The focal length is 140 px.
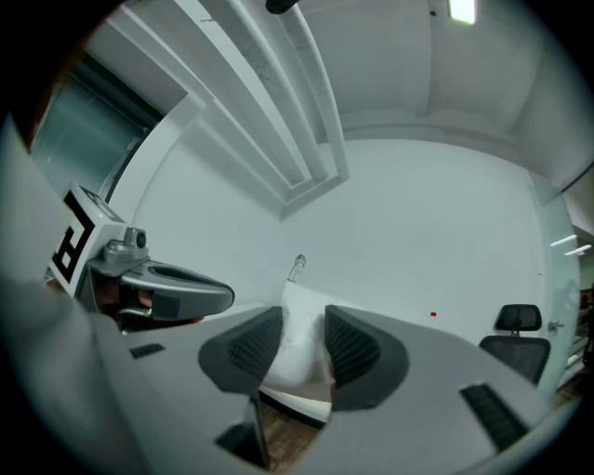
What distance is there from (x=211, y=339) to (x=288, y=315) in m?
0.072

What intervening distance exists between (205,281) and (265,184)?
1.001 meters

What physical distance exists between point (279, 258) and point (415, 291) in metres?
0.967

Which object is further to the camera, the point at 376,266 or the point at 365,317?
the point at 376,266

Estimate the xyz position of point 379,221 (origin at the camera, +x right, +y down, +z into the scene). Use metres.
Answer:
(0.553, -0.105, 0.853)

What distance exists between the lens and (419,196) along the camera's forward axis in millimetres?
766

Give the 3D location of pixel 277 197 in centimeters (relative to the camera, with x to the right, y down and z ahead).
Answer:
(-16.5, -33.7, 114.9)

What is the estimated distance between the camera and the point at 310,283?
94.1cm

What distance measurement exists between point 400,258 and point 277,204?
0.985 meters

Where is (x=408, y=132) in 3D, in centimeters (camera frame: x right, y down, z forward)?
(119.8, -113.4, 104.8)

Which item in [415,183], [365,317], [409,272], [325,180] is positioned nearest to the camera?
[365,317]

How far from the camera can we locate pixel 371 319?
2.97 inches

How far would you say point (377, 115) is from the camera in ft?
4.166

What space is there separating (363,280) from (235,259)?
0.806 metres

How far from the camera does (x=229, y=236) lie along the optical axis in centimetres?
78.9

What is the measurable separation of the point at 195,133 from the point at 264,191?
0.589m

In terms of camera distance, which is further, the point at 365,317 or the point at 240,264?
the point at 240,264

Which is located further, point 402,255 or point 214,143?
point 402,255

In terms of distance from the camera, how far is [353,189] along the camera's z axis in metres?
1.006

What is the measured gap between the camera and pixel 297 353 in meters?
0.097

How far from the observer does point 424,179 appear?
2.537ft

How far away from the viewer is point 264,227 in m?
1.041

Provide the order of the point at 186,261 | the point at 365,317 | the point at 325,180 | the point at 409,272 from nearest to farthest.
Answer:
the point at 365,317 < the point at 186,261 < the point at 409,272 < the point at 325,180
